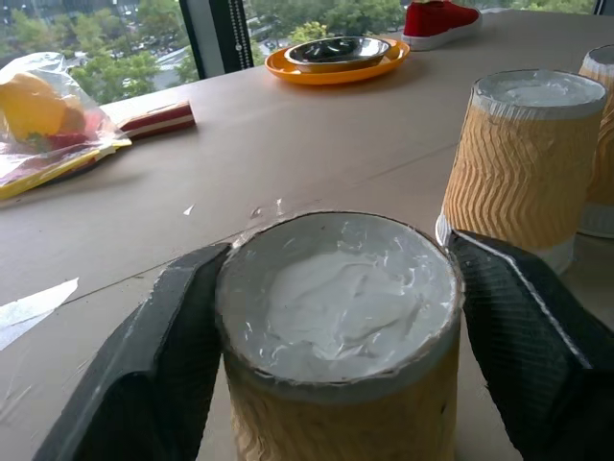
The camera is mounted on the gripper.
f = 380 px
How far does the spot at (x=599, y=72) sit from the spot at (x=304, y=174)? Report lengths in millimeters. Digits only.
196
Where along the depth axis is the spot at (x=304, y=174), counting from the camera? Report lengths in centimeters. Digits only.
31.1
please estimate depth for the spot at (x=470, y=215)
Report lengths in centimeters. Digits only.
19.3
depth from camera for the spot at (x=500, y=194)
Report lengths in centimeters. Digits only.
18.2
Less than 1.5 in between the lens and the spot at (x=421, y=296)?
no
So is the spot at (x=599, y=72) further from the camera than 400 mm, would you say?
no
